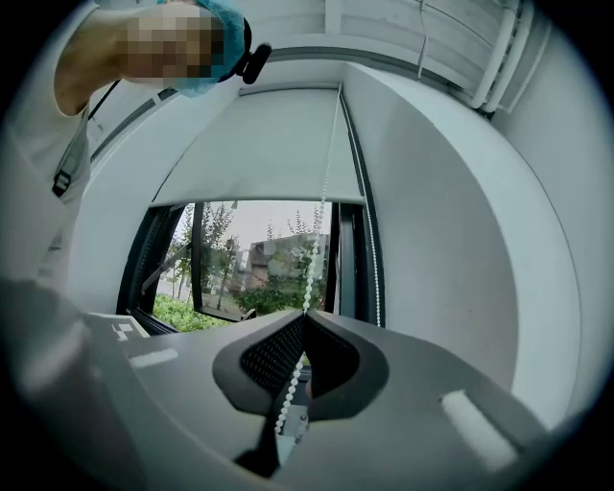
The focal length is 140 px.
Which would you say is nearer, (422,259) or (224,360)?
(224,360)

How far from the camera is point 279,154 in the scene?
0.414 m

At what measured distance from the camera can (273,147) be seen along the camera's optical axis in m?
0.431

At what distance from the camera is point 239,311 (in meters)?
0.608

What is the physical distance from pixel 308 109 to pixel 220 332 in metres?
0.849

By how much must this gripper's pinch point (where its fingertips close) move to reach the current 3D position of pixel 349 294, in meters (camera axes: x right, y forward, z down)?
(0.097, 0.187, 0.059)

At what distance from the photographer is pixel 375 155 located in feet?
1.057

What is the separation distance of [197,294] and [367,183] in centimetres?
84.5

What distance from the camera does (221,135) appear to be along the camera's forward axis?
19.10 inches

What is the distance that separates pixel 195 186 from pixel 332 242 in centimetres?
51.7

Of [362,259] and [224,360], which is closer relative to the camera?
[224,360]

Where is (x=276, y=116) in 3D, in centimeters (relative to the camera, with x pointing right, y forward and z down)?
(-14.0, 52.9, -57.5)

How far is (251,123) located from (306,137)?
0.295 meters

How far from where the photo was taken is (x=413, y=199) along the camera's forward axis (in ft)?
0.598

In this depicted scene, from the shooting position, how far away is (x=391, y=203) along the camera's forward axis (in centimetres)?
25.4

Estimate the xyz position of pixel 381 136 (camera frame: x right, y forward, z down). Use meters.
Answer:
(0.174, 0.275, -0.251)

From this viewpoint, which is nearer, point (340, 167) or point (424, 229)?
point (424, 229)

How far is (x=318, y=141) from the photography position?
441mm

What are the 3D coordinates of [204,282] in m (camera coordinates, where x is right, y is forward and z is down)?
(-0.493, 0.598, 0.191)

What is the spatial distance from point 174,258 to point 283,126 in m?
0.731

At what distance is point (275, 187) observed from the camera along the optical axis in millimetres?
360

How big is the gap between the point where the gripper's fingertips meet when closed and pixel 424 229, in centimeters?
18.3

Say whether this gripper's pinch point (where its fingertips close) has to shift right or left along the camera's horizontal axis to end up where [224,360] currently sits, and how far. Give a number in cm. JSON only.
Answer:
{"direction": "left", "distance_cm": 2.4}

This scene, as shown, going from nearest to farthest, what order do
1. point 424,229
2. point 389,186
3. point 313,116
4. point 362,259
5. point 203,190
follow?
1. point 424,229
2. point 389,186
3. point 362,259
4. point 203,190
5. point 313,116

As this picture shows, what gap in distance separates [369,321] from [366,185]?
1.083 ft

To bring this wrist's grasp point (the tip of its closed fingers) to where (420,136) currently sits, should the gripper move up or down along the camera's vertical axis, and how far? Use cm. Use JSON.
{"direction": "up", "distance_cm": 20.2}

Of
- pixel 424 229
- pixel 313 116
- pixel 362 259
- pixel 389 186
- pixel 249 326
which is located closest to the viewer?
pixel 249 326
